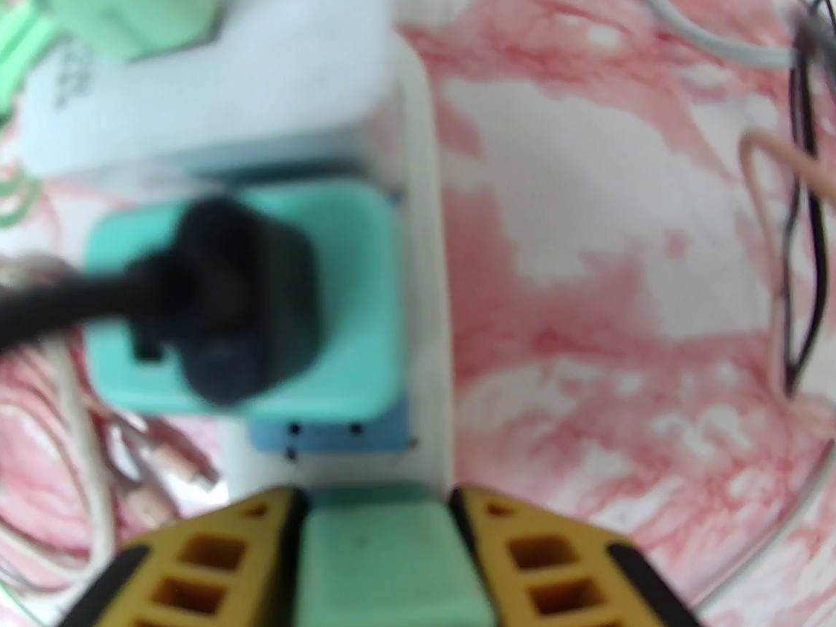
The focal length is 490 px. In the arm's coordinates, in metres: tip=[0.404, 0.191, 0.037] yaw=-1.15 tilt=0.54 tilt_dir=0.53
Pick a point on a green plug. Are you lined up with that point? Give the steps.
Green plug: pixel (393, 591)
Where the gripper would land: (390, 516)
Offset right in the picture ~ 0.002 m
Offset up in the picture ~ 0.007 m (measured parallel to the ground, though from here the point appears below the landing spot)
Picture right, in the arm's axes = (cos(yaw), sin(yaw)) = (cos(-1.15), sin(-1.15)) = (0.408, -0.913)
Picture up, in the arm's axes = (-sin(yaw), cos(yaw)) = (0.913, 0.408)
Move = offset right * picture right + offset up * picture up = 0.002 * (0.408, -0.913) + 0.007 * (0.913, 0.408) = (0.007, 0.001) m
Target = tip + move = (0.404, 0.191) + (0.007, 0.001) = (0.411, 0.192) m
Distance to move = sqrt(0.007**2 + 0.001**2) = 0.007 m
Lined up (within 0.02 m)? 0.007 < 0.02, so yes
